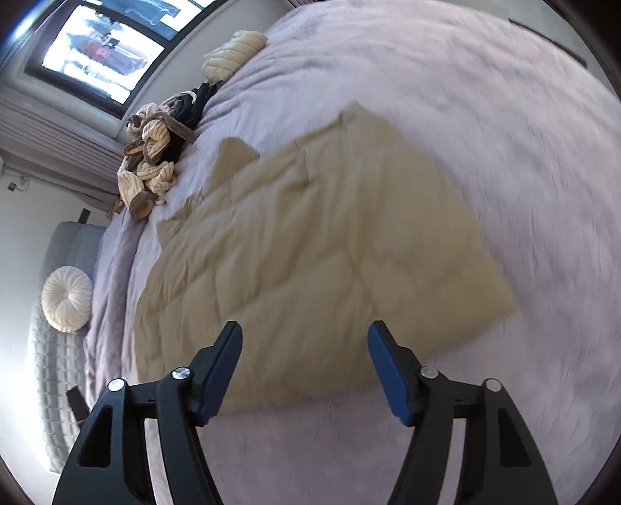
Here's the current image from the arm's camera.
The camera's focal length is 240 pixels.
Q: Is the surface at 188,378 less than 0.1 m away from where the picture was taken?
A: yes
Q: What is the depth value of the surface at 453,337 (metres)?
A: 0.124
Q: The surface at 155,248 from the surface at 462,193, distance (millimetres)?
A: 705
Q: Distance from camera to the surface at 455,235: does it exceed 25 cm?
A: no
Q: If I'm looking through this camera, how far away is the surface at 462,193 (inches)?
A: 6.4
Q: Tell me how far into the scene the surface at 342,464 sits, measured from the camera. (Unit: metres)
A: 0.150
